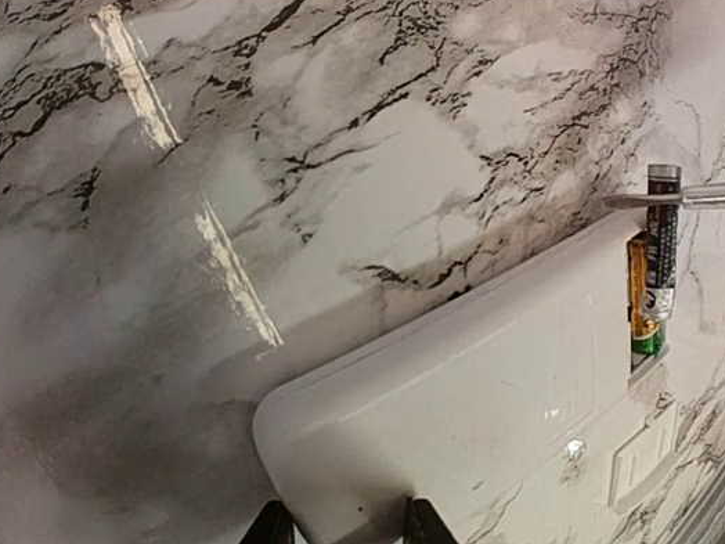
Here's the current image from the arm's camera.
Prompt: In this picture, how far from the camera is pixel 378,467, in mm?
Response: It's 87 mm away.

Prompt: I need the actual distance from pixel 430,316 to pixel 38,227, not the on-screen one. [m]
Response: approx 0.081 m

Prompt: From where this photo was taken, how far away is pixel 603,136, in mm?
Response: 128 mm, roughly.

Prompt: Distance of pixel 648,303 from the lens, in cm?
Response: Roughly 11.5 cm.

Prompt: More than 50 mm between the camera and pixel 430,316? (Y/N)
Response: Y

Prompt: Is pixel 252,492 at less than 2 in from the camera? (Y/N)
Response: N

